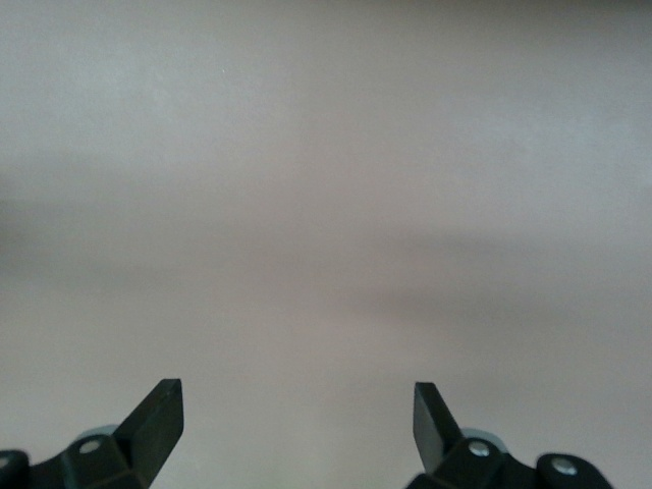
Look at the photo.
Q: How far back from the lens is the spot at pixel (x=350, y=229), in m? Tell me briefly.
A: In this image, the depth of the spot at pixel (x=350, y=229) is roughly 0.540m.
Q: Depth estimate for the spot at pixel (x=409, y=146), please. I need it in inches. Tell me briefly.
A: In camera coordinates, the spot at pixel (x=409, y=146) has a depth of 20.3in.
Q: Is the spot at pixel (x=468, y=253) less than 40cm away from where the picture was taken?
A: No
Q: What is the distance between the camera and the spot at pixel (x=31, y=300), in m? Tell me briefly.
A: The spot at pixel (x=31, y=300) appears at a camera distance of 0.554m.
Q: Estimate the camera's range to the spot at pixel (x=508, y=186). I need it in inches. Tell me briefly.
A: The spot at pixel (x=508, y=186) appears at a camera distance of 20.8in.
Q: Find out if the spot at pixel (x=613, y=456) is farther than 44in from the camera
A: No
